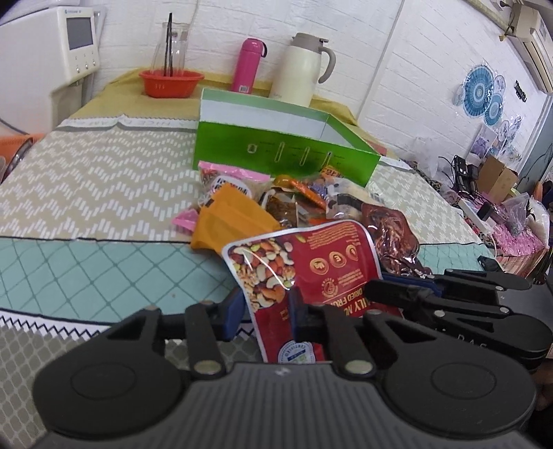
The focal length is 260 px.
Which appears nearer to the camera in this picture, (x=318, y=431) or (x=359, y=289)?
(x=318, y=431)

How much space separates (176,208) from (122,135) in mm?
221

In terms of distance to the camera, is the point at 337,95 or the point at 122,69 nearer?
the point at 122,69

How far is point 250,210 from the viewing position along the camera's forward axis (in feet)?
0.718

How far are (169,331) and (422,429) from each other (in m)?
0.090

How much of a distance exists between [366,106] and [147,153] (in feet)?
2.796

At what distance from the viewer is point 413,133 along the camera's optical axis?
103.5 centimetres

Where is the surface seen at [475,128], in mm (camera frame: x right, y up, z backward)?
(1101, 584, -1098)

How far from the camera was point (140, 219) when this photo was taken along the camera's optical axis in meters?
0.225

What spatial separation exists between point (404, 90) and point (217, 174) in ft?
3.232

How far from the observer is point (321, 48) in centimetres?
61.0

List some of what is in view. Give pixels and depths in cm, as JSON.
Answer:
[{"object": "red nut pouch", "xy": [313, 273], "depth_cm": 18.0}, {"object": "green box", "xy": [276, 148], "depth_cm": 32.7}, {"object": "patterned tablecloth", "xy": [86, 179], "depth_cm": 23.8}, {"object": "cream jug", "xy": [304, 69], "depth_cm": 64.5}, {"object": "pink bottle", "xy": [249, 65], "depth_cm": 63.1}]

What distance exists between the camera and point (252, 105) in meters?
0.467

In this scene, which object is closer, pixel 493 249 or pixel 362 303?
pixel 362 303

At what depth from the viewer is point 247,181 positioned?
27.0cm

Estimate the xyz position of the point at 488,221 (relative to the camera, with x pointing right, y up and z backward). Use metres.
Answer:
(0.849, 0.034, -0.825)

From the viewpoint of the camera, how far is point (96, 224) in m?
0.201

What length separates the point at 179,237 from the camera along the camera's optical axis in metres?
0.225
